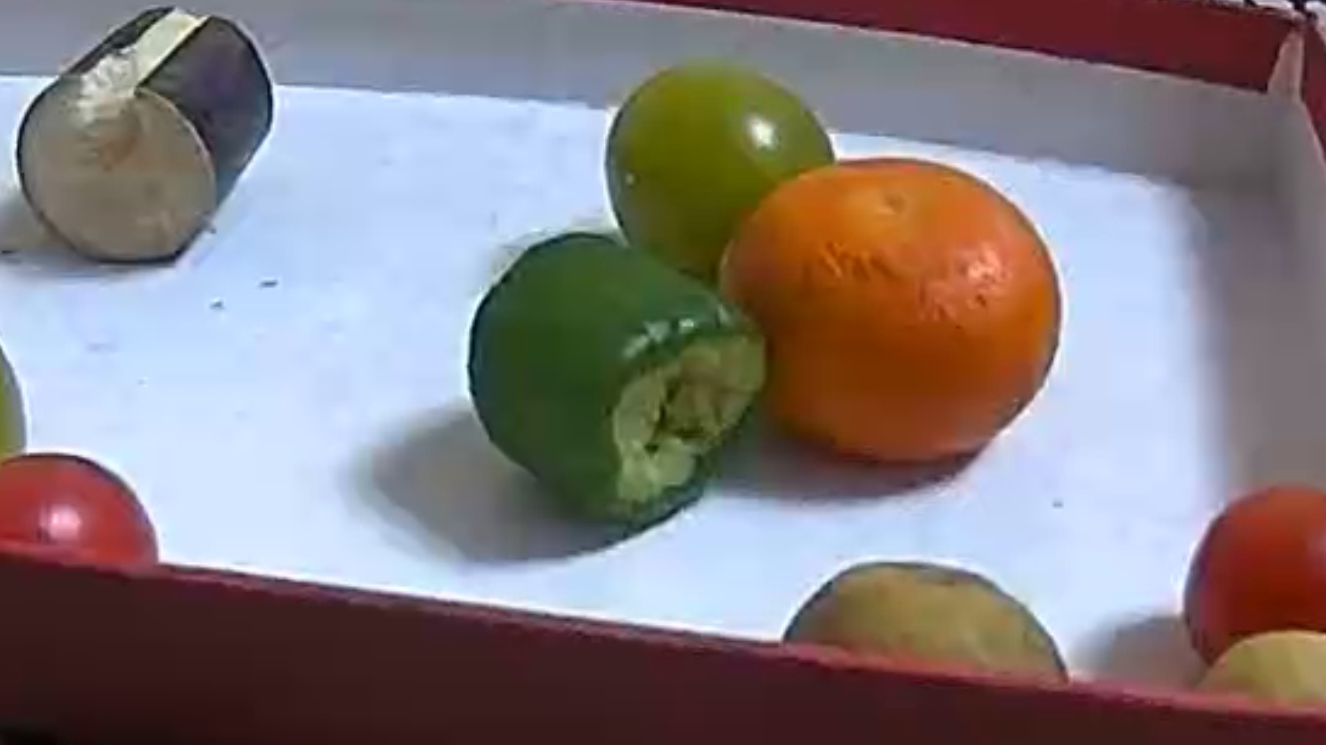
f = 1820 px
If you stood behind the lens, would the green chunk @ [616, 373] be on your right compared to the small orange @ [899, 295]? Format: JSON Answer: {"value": "no"}
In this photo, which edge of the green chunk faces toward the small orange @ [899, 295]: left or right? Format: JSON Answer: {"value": "right"}
